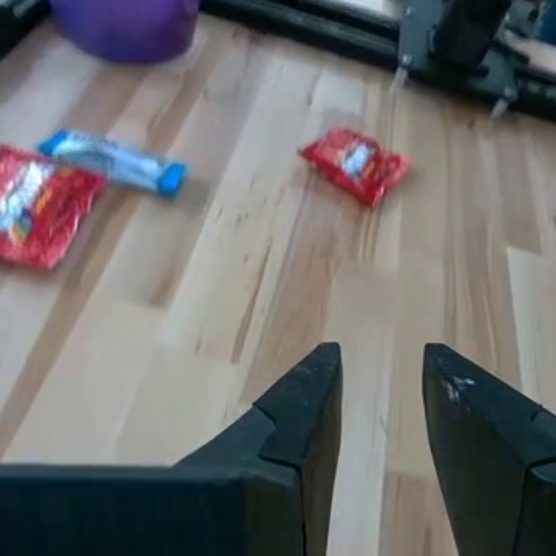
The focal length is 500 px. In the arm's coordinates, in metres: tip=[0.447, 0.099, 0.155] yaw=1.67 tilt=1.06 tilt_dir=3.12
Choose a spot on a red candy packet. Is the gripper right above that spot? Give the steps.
Red candy packet: at (14, 216)
Spot straight below the gripper: (286, 543)
Offset right in the image: about -0.172 m
Offset up in the image: about 0.156 m
Image right, in the arm's axes = (cos(yaw), sin(yaw)) = (cos(1.67), sin(1.67)) = (-0.099, 0.995)
Image up, in the arm's axes = (-sin(yaw), cos(yaw)) = (-0.995, -0.099)
Move = offset right * image right + offset up * image up = -0.172 * (-0.099, 0.995) + 0.156 * (-0.995, -0.099) = (-0.138, -0.187) m
Target = tip + move = (0.447, 0.099) + (-0.138, -0.187) = (0.309, -0.088) m
Distance to move = sqrt((-0.138)^2 + (-0.187)^2) = 0.232 m
Lined up (within 0.02 m)? 0.232 >= 0.02, so no
